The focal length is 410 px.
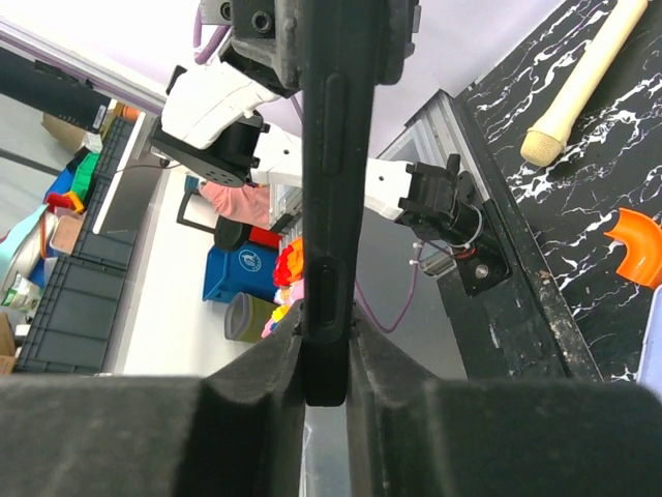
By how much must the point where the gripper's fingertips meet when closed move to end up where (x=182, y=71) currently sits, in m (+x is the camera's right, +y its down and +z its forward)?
(-0.159, -0.214, 0.285)

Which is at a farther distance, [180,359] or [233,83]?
[180,359]

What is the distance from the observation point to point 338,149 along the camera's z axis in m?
0.077

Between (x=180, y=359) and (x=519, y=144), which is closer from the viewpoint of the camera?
(x=519, y=144)

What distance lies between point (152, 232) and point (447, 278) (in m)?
2.365

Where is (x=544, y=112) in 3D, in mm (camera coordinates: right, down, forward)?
(294, -193, 555)

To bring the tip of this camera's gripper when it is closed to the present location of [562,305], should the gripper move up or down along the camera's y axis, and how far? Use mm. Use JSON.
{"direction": "down", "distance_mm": 41}

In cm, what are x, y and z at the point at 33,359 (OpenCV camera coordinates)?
(-135.1, 48.5, 181.7)

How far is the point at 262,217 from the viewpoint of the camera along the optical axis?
1.504 meters

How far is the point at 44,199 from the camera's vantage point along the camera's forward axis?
2.365 metres

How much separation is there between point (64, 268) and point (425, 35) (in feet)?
7.038

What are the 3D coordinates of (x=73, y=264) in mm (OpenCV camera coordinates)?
(-1362, 63, 2125)

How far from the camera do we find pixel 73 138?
2.700 m

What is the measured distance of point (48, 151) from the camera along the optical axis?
2752 mm

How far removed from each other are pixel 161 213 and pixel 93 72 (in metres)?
2.187

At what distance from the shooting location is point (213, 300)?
8.449ft

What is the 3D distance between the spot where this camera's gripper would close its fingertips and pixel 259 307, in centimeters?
225.0

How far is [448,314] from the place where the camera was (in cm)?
58.3

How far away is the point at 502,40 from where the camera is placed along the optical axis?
2.169ft

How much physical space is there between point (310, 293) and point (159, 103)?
0.716m

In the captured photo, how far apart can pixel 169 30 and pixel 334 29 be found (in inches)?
27.06

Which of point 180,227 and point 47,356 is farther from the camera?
point 180,227

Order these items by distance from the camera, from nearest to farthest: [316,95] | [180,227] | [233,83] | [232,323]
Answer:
[316,95] < [233,83] < [232,323] < [180,227]

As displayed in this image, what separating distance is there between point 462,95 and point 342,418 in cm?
60.5

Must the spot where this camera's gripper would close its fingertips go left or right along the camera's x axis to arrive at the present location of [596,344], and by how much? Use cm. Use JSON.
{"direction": "right", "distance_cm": 27.5}

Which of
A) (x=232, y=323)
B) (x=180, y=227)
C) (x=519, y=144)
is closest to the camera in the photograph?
(x=519, y=144)

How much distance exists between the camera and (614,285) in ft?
1.370
